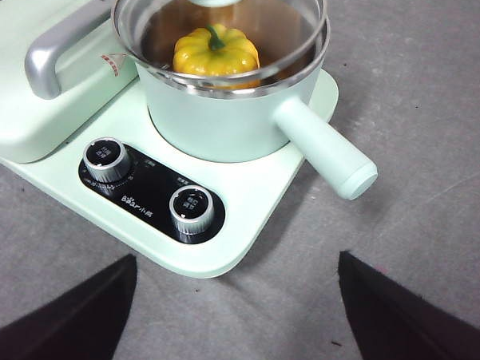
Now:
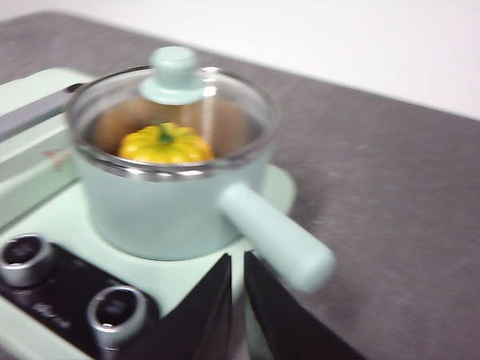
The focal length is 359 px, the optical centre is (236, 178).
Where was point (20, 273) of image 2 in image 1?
[106, 172]
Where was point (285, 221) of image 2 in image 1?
[336, 137]
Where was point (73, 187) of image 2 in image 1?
[133, 88]
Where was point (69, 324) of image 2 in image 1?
[150, 213]
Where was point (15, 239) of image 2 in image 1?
[95, 142]
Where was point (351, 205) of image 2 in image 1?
[392, 106]
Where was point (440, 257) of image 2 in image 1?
[471, 159]
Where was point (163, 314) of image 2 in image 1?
[228, 208]
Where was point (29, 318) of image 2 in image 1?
[118, 207]
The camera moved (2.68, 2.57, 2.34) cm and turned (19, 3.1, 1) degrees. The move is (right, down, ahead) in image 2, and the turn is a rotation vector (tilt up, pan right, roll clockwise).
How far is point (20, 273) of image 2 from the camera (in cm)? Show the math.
In image 1: (106, 172)
Lens distortion: small
Corrected for the turn = (106, 172) rotated by (-19, -3.1, -1) degrees = (77, 299)
Shift in x = 77 - 20 = 57 px
Pixels from centre = 77 - 236 = -159 px
Depth = (focal length · move right - pixels from centre · move ahead) / shift = (359 · 2.68 - (-159) · 2.34) / 57 = (962.12 - (-372.06)) / 57 = 1334.18 / 57 = 23.4 cm
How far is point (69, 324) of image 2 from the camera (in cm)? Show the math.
In image 1: (150, 213)
Lens distortion: small
Corrected for the turn = (150, 213) rotated by (-19, -3.1, -1) degrees = (121, 346)
Shift in x = 121 - 69 = 52 px
Pixels from centre = 121 - 236 = -115 px
Depth = (focal length · move right - pixels from centre · move ahead) / shift = (359 · 2.68 - (-115) · 2.34) / 52 = (962.12 - (-269.1)) / 52 = 1231.22 / 52 = 23.7 cm
